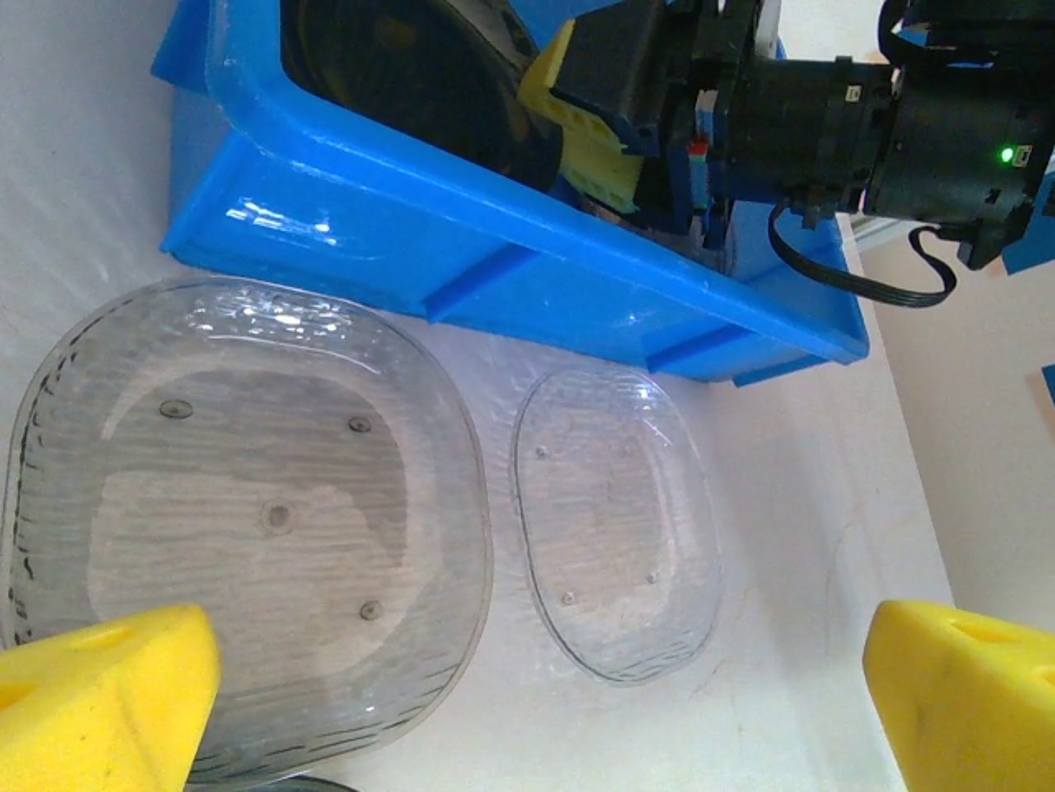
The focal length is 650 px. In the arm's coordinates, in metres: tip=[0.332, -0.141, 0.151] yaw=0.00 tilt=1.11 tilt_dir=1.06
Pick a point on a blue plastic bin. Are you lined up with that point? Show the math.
Blue plastic bin: pixel (302, 193)
Where the gripper would land, going straight down: (206, 674)
Offset right in the image ≈ -0.022 m (as if seen from straight overhead; perspective puts the point's pixel right of the landing spot)
Offset up in the image ≈ 0.116 m
Image right, in the arm's axes = (cos(yaw), sin(yaw)) = (cos(0.00), sin(0.00)) = (1.000, 0.000)
Image up, in the arm's axes = (-sin(yaw), cos(yaw)) = (0.000, 1.000)
Move = offset right × image right + offset up × image up = -0.022 × (1.000, 0.000) + 0.116 × (0.000, 1.000) = (-0.022, 0.116) m
Target = tip + move = (0.332, -0.141) + (-0.022, 0.116) = (0.310, -0.025) m
Distance to move = √((-0.022)² + 0.116²) = 0.118 m
Lined up (within 0.02 m)? 0.118 ≥ 0.02, so no
